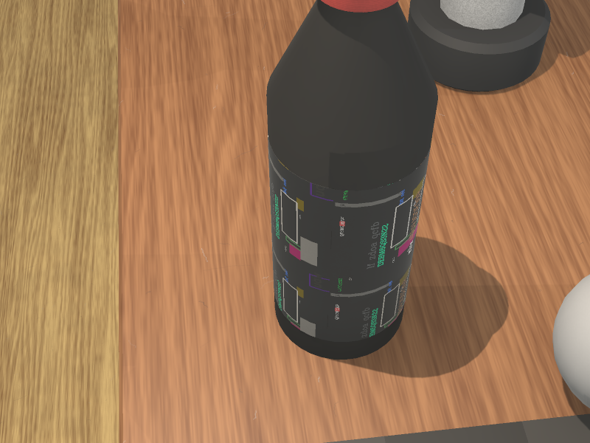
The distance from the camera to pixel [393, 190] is 0.30 m.
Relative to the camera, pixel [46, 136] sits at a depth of 1.78 m.
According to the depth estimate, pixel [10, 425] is 1.35 m from the camera.
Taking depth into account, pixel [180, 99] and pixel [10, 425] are 1.01 m apart.
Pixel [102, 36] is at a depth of 2.00 m.
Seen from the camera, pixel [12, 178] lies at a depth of 1.70 m.
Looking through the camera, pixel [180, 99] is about 0.50 m away.
